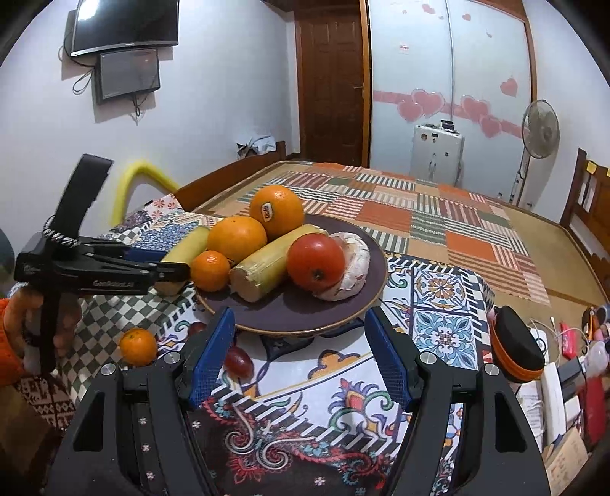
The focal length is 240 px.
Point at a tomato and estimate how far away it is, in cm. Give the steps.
Pixel: (316, 260)
Edges: (302, 236), (328, 288)
Size in pixels = √((328 − 302)² + (288 − 236)²) = 58 px
Physical size ≈ 4.7 cm
Depth = focal length × physical size / size in pixels = 240 × 4.7 / 58 = 19.4 cm
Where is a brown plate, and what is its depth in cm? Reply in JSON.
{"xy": [289, 310], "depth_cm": 19.8}
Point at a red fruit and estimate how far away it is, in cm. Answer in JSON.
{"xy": [238, 364], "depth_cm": 15.0}
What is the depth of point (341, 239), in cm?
24.8
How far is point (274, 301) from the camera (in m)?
0.210
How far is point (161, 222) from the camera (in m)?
0.384
